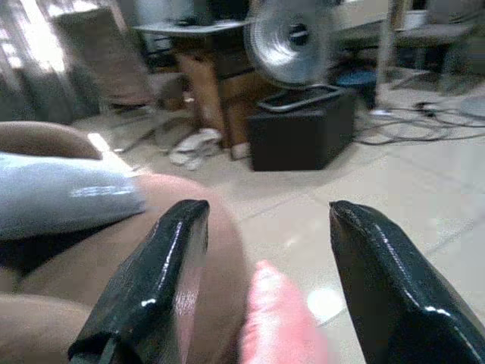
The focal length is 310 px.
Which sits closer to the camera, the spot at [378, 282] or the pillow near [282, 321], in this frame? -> spot at [378, 282]
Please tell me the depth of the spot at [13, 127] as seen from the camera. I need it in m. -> 0.805
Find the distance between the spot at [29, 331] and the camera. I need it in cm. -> 33.6
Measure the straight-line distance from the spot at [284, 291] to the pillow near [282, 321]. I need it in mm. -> 68
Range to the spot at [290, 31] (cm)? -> 130.1
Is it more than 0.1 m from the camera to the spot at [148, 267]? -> no
